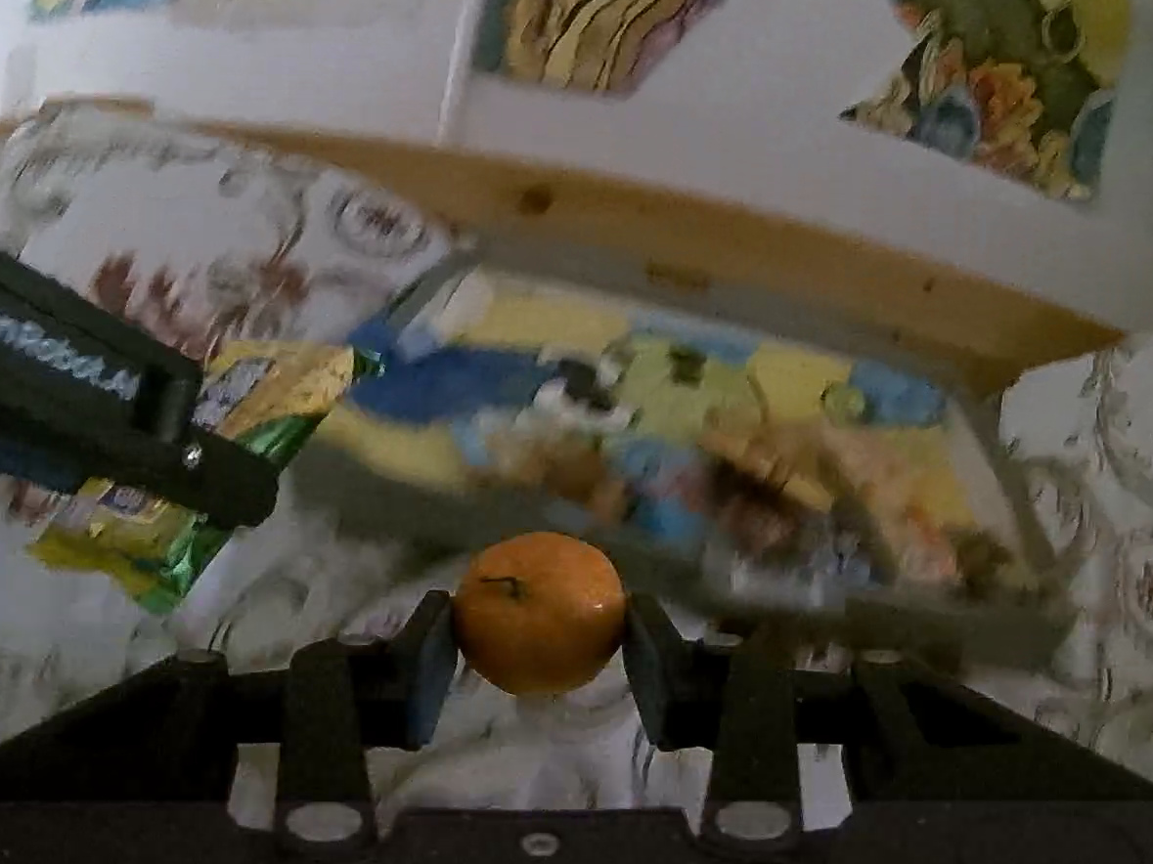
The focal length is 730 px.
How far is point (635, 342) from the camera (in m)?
0.47
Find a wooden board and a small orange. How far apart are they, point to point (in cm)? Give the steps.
Wooden board: at (991, 332), depth ≈ 45.6 cm
Small orange: at (540, 601), depth ≈ 13.2 cm
Gap across the image ≈ 34.4 cm
Depth gap = 45.6 - 13.2 = 32.4 cm
Straight-line distance = sqrt(gap across the image^2 + depth gap^2) = sqrt(34.4^2 + 32.4^2) = 47.3 cm
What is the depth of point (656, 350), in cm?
47.0
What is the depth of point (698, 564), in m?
0.26
